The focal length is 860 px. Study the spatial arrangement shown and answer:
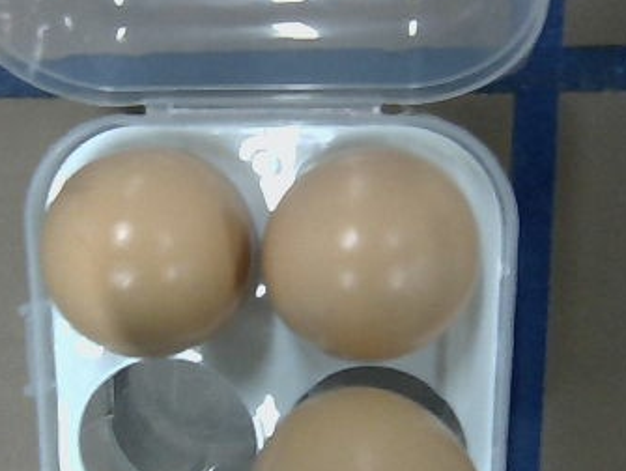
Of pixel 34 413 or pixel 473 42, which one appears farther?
pixel 34 413

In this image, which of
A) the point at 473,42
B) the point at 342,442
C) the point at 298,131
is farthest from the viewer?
the point at 473,42

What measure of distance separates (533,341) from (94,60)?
0.126 meters

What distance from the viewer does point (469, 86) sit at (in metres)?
0.200

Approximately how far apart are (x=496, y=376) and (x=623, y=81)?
74mm

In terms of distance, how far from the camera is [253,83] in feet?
0.677

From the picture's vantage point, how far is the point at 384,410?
0.483 feet

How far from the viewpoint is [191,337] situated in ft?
0.529

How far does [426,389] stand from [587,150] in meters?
0.069

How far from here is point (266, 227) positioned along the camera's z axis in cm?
16.7

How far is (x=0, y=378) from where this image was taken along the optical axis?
0.224m

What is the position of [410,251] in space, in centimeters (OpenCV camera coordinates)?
(1.7, 0.3, 15.3)

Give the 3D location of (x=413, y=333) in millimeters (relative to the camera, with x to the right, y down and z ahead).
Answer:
(18, 18, 157)

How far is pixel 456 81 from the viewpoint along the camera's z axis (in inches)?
7.86

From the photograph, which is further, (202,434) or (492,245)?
(202,434)

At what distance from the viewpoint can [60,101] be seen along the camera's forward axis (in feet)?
0.698

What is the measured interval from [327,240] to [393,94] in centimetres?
5.7

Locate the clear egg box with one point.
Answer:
(270, 337)
